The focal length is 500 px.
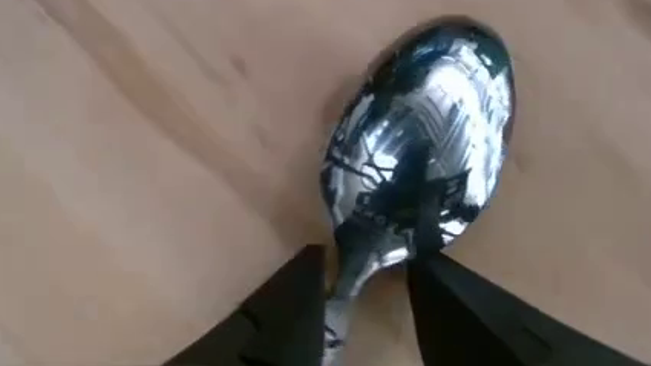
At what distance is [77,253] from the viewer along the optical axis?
0.427ft

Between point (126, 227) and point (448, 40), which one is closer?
point (448, 40)

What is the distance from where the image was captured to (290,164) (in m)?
0.113

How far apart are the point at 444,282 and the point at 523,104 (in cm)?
4.1

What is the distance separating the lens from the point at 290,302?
75 millimetres

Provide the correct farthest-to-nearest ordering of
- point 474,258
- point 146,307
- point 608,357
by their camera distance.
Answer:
point 146,307 → point 474,258 → point 608,357

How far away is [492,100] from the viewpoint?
0.089 meters

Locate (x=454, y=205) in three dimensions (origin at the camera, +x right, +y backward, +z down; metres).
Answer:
(0.024, -0.093, 0.004)

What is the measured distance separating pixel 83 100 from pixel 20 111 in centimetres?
1.9

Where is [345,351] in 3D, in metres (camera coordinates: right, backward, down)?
(0.005, -0.116, 0.039)

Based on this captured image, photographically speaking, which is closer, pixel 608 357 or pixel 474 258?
pixel 608 357

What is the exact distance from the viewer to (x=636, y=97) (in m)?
0.095

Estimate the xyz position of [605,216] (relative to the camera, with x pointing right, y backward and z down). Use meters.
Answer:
(0.056, -0.099, 0.007)

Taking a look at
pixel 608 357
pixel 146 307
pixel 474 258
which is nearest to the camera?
pixel 608 357

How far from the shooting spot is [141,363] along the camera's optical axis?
13.0 cm

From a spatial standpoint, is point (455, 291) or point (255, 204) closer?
point (455, 291)

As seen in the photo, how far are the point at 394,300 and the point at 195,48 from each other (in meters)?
0.073

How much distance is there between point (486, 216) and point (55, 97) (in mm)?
107

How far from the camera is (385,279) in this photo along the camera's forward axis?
0.362 feet

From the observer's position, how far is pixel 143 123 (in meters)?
0.120

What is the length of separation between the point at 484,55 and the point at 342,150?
31 millimetres

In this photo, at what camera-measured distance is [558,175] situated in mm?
100

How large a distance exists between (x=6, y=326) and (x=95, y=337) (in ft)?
0.095
